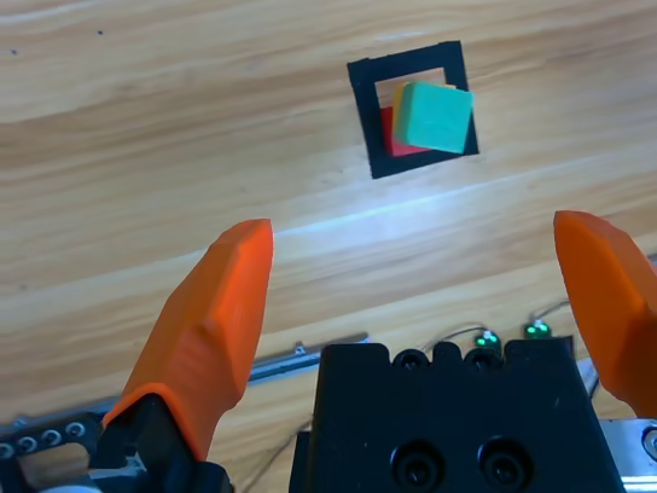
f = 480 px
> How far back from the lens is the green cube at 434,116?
34.1 centimeters
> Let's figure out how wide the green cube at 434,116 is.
6.1 centimeters
